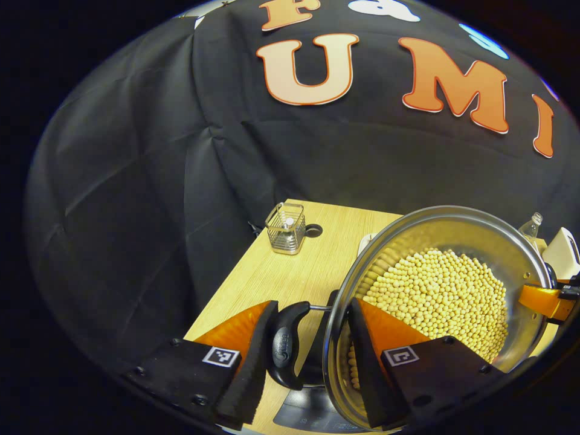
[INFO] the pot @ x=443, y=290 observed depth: 0.146 m
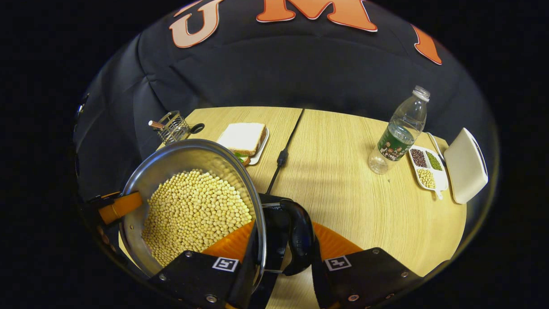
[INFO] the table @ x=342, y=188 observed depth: 0.263 m
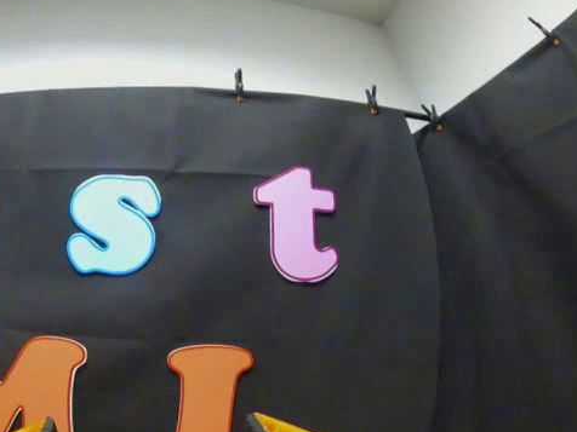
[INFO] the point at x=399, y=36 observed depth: 2.218 m
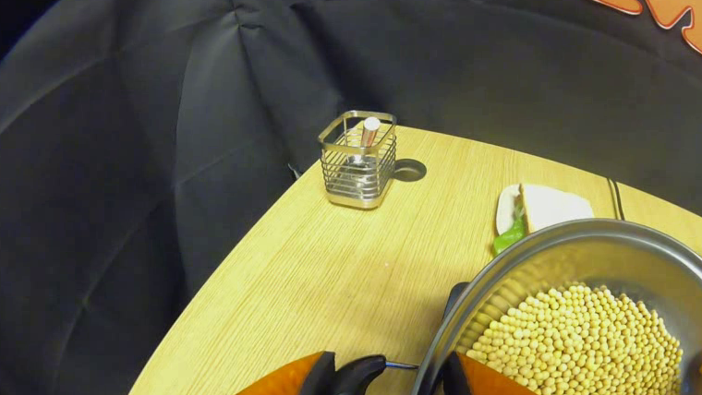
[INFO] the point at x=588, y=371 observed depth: 0.116 m
